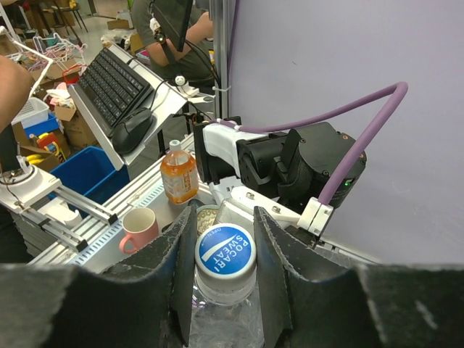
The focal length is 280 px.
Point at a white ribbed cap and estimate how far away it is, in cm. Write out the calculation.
Position in the image: (226, 248)
Opposite edges: (225, 223), (225, 304)
Size in the image = 304 - 223 = 81 px
Real size ≈ 3.7 cm
Depth = focal length * real size / size in the image = 280 * 3.7 / 81 = 12.8 cm
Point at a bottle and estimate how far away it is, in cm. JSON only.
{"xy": [179, 174], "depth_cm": 79.6}
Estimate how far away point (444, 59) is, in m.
0.467
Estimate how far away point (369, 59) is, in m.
0.523
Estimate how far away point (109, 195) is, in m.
1.538
